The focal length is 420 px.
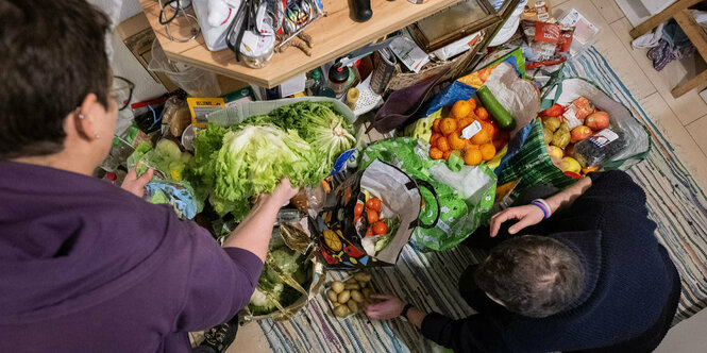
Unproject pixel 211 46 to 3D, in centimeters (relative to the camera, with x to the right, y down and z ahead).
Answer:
(-46, -42, 138)

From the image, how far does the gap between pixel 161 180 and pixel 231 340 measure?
897 millimetres

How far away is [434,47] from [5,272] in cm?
188

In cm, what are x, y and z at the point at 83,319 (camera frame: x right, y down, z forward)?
(-56, 30, 88)

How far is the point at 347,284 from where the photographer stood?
7.81 feet

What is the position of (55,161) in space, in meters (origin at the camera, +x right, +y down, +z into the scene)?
(-0.64, -0.03, 0.91)

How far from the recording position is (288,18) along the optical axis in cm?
142

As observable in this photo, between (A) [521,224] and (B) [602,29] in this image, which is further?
(B) [602,29]

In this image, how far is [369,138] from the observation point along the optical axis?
269 cm

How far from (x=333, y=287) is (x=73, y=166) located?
164 centimetres

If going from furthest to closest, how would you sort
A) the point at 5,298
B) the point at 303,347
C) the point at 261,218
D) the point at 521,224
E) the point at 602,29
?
1. the point at 602,29
2. the point at 303,347
3. the point at 521,224
4. the point at 261,218
5. the point at 5,298

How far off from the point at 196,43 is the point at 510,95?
68.2 inches

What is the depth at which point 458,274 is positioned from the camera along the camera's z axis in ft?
8.39

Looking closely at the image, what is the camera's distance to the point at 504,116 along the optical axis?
2.41 meters

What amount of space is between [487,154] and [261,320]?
1548mm

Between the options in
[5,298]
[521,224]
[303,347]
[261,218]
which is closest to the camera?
[5,298]

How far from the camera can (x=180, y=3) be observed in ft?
4.66

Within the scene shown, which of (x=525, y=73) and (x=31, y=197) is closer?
(x=31, y=197)

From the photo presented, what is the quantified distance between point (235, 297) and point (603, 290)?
1.25m

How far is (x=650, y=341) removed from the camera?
1806mm

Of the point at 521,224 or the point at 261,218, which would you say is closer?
the point at 261,218

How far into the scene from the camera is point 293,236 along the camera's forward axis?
2.12 meters

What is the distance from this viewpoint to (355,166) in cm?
241
